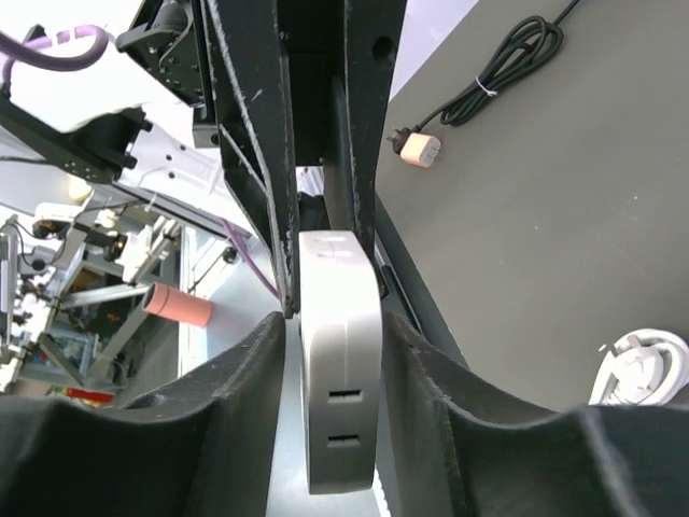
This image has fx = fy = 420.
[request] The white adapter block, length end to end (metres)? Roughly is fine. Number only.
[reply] 0.07
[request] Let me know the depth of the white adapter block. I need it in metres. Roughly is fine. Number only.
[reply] 0.09
